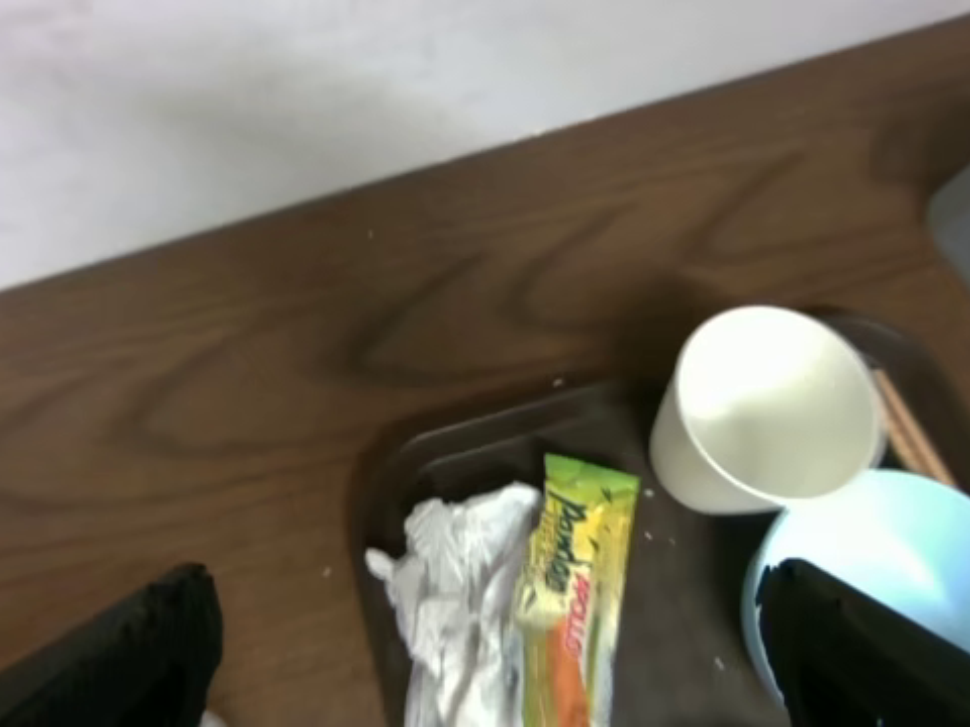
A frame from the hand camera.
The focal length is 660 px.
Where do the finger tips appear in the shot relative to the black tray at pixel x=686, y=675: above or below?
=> Above.
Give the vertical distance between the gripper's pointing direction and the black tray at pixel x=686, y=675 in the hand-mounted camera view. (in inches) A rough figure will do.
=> Down: 7 inches.
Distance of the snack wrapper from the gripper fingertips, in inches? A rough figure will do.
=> 8 inches.
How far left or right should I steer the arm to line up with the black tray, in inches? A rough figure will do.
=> Right: 3 inches.
